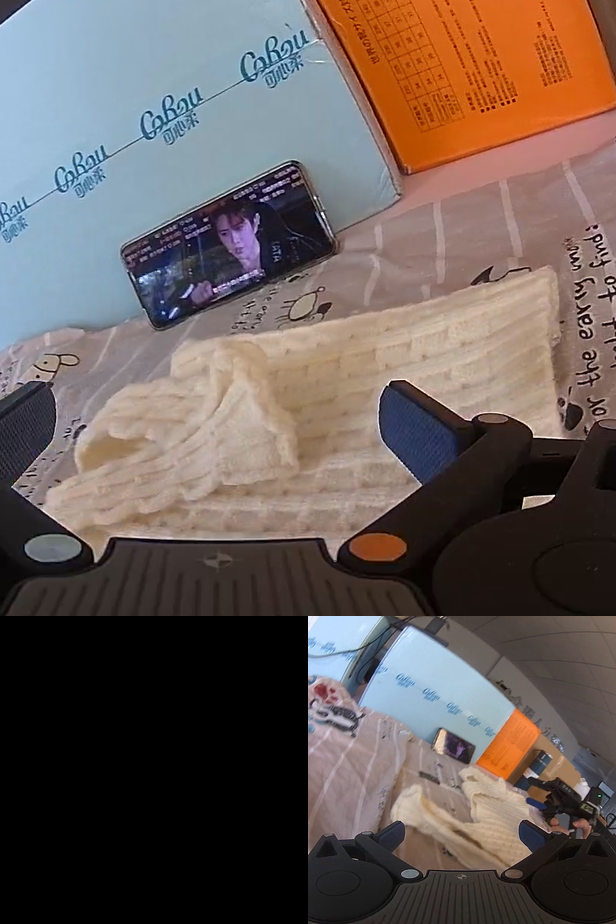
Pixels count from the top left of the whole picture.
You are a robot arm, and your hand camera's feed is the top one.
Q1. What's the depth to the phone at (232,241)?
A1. 41.0 cm

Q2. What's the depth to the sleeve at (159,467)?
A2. 23.1 cm

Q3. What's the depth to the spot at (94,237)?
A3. 42.8 cm

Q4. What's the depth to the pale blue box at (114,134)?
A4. 38.5 cm

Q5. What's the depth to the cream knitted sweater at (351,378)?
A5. 23.8 cm

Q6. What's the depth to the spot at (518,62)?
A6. 37.3 cm

